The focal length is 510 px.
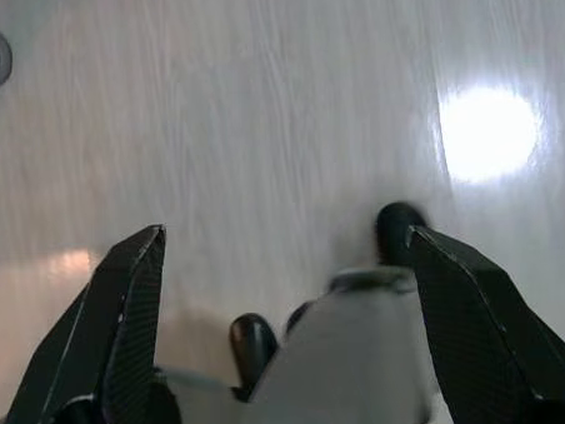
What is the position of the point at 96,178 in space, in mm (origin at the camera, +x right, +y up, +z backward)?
(-292, 53, -775)

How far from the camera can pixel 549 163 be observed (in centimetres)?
60.5

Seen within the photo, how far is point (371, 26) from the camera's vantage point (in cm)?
63.7

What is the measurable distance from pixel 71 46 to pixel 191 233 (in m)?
0.355

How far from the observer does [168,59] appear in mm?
720

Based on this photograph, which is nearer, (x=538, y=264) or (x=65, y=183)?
(x=538, y=264)

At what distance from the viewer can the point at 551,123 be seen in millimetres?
603

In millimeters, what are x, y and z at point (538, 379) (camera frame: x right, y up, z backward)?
(35, -23, -73)

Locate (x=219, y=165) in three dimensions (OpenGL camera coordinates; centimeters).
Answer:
(-9.0, 6.6, -71.2)

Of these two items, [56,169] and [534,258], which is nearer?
[534,258]

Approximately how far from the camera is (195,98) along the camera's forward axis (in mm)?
715

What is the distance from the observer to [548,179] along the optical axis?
23.79 inches

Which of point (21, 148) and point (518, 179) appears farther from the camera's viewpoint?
point (21, 148)

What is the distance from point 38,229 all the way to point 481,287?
86.1cm

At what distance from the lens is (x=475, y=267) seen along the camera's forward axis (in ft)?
0.304

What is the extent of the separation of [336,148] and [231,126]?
15.2cm

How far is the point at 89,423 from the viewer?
68 millimetres

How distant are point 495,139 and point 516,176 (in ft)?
0.166

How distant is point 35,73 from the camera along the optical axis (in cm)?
79.2

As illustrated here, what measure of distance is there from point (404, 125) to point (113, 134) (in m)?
0.430

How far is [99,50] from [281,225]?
394 millimetres
